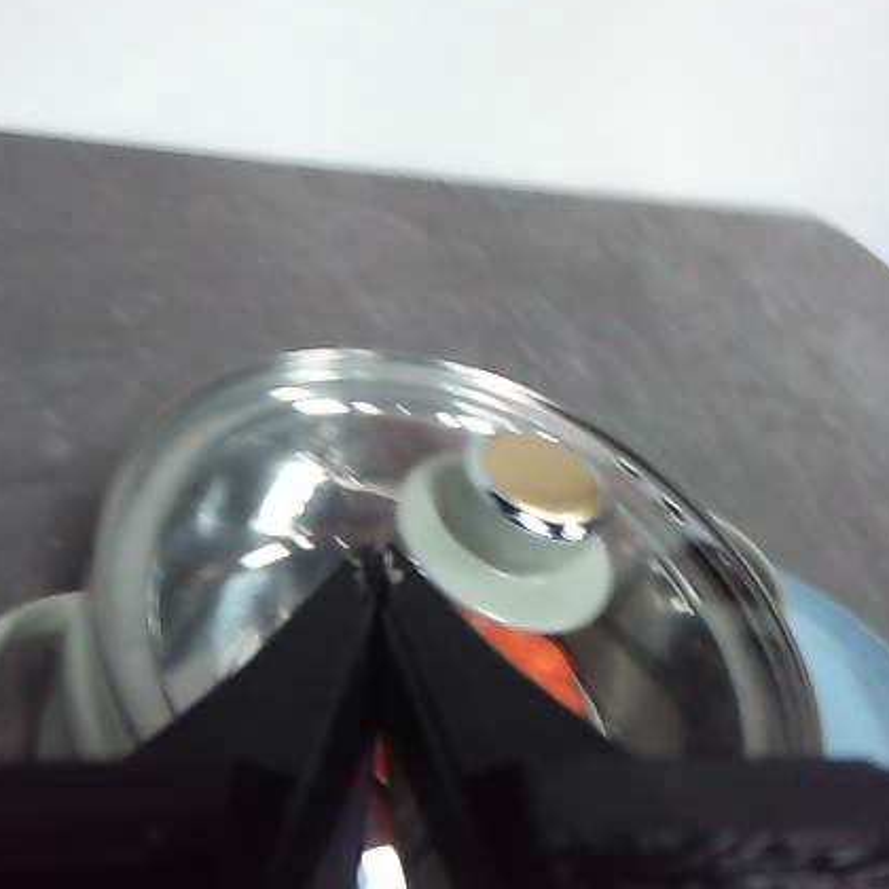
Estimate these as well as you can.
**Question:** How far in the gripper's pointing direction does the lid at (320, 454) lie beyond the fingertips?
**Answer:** 0.227 m

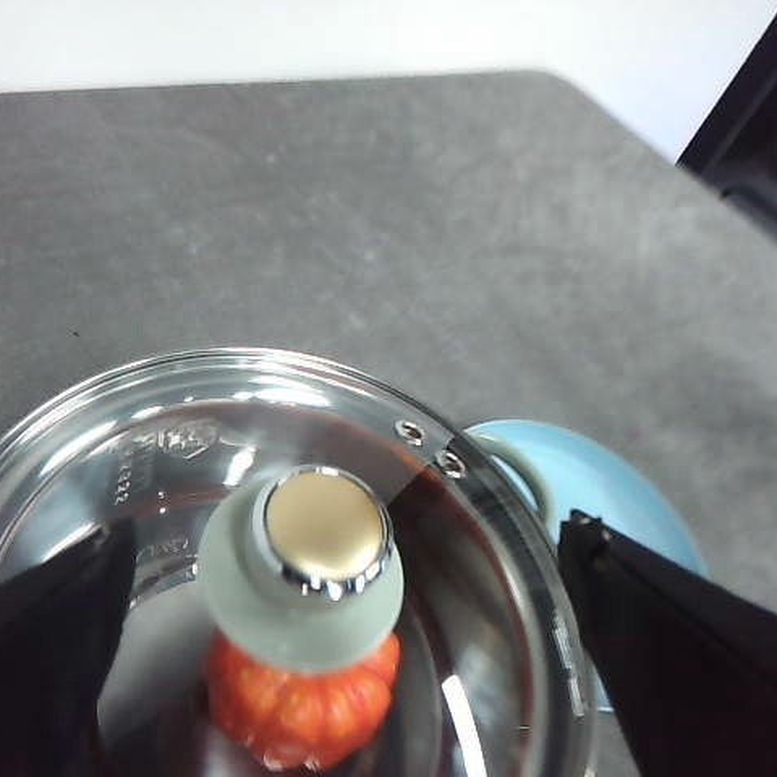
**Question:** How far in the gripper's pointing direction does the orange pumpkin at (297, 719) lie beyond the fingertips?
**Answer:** 0.104 m

